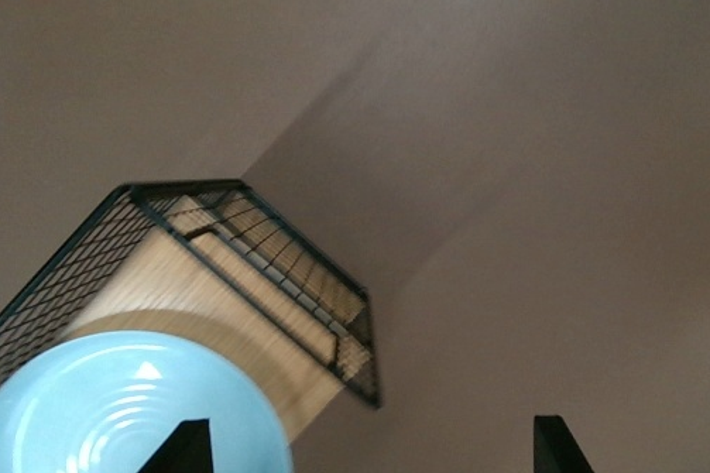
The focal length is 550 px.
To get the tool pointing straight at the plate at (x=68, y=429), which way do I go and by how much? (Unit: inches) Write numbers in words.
left: seven inches, then down: three inches
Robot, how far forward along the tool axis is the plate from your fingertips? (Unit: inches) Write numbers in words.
six inches
